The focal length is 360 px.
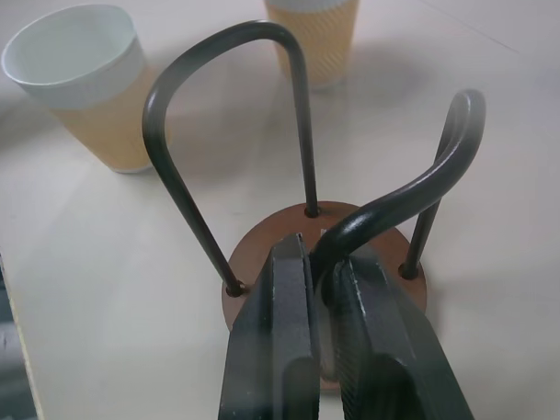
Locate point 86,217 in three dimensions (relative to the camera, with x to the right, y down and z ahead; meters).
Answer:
(-0.132, 0.005, 0.248)

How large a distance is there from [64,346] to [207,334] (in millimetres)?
83

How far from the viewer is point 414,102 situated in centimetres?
27.2

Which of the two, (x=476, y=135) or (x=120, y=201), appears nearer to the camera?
(x=476, y=135)

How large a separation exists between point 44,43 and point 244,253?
0.181 m

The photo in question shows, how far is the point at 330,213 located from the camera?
0.207 metres

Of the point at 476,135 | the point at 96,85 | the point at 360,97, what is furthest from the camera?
the point at 360,97

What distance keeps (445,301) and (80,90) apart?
229mm

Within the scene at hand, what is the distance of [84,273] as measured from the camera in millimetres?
225

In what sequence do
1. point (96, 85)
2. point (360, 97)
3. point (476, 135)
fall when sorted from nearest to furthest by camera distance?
point (476, 135), point (96, 85), point (360, 97)

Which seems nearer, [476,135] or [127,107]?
[476,135]

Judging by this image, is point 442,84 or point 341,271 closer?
point 341,271

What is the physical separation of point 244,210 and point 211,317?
0.069 metres

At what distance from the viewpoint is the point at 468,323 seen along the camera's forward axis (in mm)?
186

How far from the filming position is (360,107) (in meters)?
0.274

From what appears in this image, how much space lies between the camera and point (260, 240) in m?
0.205

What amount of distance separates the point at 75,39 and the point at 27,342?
189 millimetres

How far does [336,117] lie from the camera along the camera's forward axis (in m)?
0.271

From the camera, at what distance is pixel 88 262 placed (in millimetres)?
229

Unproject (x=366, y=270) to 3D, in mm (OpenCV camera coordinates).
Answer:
(17, 12, 72)

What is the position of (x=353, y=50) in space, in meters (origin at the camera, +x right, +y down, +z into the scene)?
(0.062, -0.136, 0.308)

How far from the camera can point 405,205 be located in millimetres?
71

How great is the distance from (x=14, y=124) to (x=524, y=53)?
423 mm
